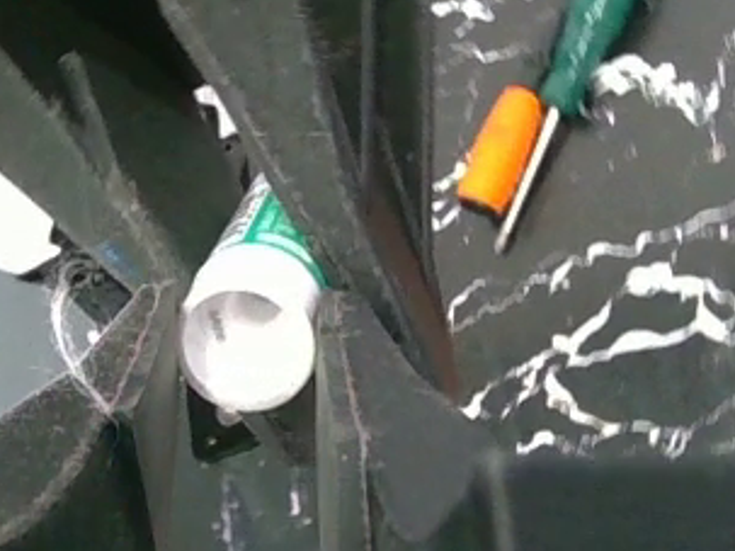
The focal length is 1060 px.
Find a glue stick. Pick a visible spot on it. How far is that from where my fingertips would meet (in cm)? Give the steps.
Where the fingertips would meet: at (249, 308), depth ~ 14.9 cm
Glue stick: at (248, 307), depth ~ 14.4 cm
Forward = object depth - fingertip depth = 14.4 - 14.9 = -0.5 cm
Right of the fingertips ~ 0.0 cm
Down from the fingertips ~ -0.1 cm
Distance = sqrt(forward**2 + right**2 + down**2) = sqrt((-0.5)**2 + 0.0**2 + (-0.1)**2) = 0.5 cm
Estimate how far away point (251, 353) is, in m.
0.145
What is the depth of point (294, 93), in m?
0.149
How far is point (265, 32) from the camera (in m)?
0.146
